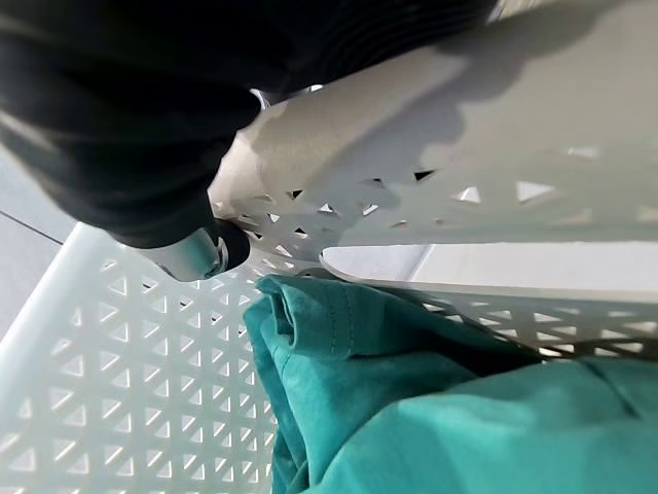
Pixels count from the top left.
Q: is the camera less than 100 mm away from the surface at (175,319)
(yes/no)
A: no
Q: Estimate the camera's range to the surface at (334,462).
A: roughly 100 mm
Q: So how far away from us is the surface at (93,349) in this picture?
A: roughly 128 mm
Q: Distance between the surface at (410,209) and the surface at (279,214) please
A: roughly 42 mm
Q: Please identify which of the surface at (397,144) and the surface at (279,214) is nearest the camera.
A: the surface at (397,144)
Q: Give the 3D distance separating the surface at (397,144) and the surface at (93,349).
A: roughly 134 mm
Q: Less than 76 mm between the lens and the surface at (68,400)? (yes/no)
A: no
